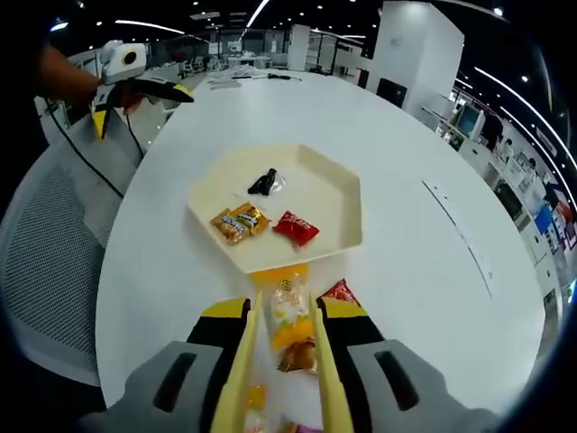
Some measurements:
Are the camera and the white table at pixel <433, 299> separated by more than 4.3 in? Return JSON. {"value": true}
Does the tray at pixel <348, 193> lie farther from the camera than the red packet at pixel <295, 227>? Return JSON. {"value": true}
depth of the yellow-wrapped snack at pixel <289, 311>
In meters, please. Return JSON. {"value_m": 0.145}
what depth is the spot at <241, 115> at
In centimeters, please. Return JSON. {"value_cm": 44.1}
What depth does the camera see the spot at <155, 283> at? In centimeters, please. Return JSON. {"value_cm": 15.7}
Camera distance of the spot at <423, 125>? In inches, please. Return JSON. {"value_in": 29.1}
